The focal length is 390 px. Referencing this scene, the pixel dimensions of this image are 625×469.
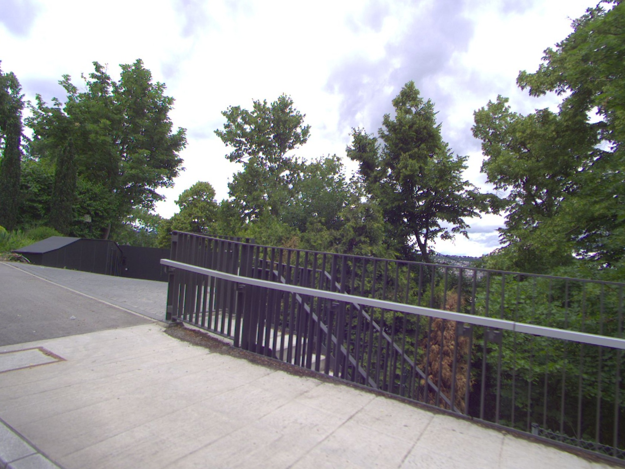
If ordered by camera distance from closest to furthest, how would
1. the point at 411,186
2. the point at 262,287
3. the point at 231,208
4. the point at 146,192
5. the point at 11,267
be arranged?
the point at 262,287, the point at 11,267, the point at 146,192, the point at 411,186, the point at 231,208

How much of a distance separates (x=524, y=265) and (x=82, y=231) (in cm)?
1840

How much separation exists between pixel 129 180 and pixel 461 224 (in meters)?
15.6

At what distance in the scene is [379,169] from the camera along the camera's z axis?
22.8 metres

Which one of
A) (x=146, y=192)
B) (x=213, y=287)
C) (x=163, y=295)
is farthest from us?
(x=146, y=192)

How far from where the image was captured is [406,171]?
19.5m

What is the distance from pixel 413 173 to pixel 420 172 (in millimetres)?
1238

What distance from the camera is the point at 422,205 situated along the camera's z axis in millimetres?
19154

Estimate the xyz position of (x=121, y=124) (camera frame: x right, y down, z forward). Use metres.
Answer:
(-9.99, -5.51, 20.60)

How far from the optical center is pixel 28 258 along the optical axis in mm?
10794

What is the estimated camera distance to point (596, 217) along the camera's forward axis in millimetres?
12613

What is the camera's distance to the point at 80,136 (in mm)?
17653

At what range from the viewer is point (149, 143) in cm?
1853

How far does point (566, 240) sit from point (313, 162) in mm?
18780

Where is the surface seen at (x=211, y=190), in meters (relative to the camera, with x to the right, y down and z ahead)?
(-10.94, -4.59, 42.08)

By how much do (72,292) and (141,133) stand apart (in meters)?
14.2

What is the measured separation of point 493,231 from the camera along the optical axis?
2125 centimetres

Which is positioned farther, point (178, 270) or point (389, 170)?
point (389, 170)

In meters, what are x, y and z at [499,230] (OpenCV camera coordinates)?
(10.41, -0.23, 21.17)

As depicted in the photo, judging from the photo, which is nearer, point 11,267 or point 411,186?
point 11,267

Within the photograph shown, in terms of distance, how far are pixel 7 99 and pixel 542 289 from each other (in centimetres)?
3632

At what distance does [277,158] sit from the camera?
1122 inches

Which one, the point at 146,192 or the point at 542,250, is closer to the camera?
the point at 542,250
